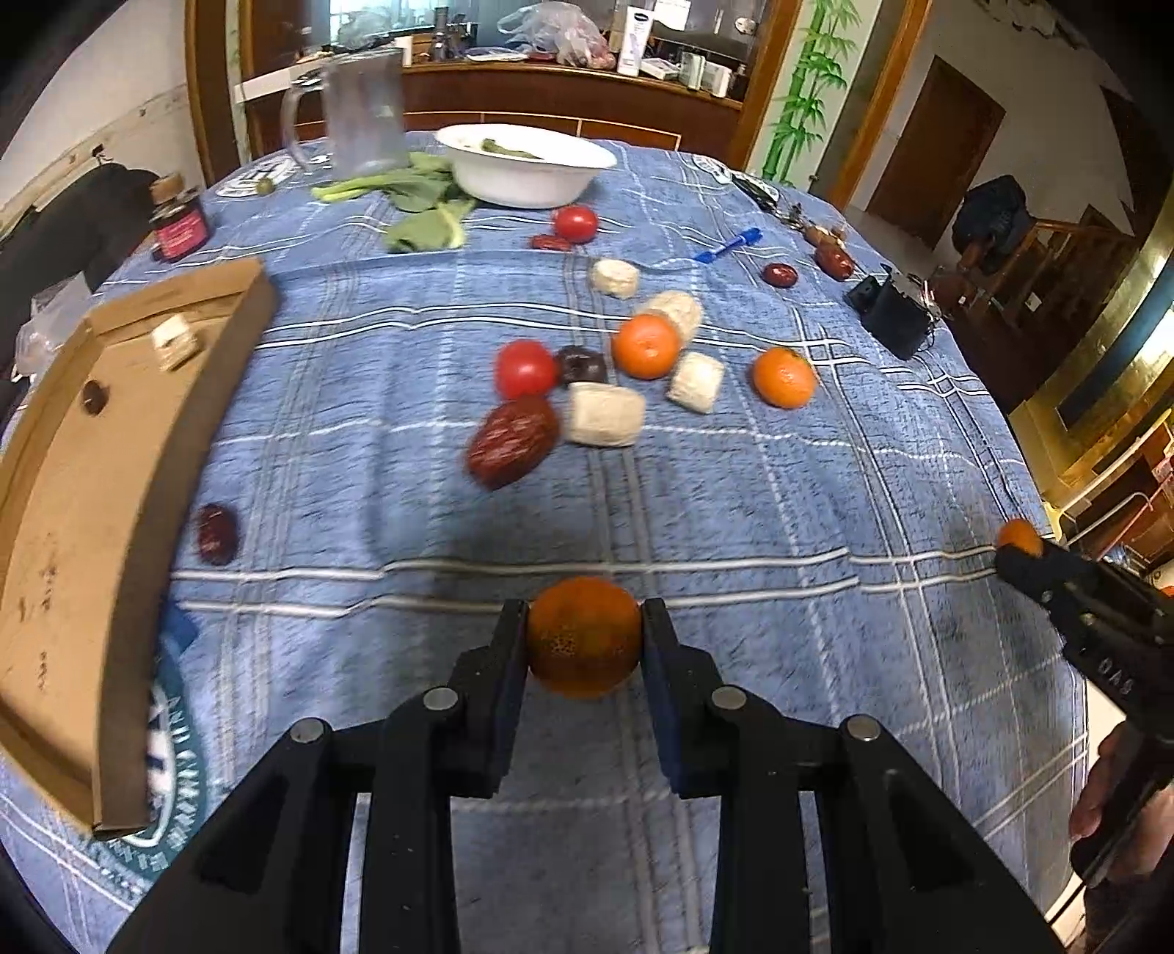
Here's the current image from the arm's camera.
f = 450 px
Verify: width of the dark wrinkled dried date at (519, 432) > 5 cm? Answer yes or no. no
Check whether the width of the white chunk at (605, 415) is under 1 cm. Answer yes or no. no
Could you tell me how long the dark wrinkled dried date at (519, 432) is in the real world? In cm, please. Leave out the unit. 4.2
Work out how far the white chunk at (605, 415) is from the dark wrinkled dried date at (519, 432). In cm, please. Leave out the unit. 3.7
